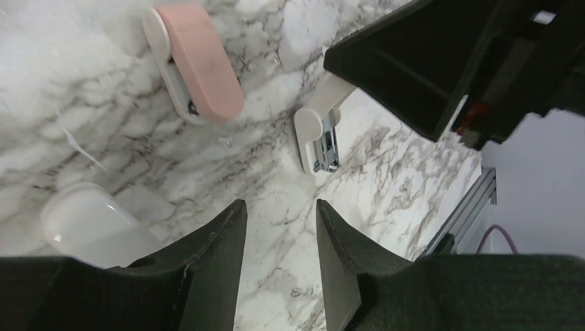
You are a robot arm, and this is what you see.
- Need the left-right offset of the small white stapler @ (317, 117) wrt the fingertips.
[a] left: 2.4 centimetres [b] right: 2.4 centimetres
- [b] right: 2.4 centimetres
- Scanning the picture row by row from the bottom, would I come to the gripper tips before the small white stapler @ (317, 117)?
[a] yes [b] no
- [a] yes
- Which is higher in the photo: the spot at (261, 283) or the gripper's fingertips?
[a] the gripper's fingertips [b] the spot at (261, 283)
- [a] the gripper's fingertips
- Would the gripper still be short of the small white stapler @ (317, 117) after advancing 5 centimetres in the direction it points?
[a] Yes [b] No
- [a] Yes
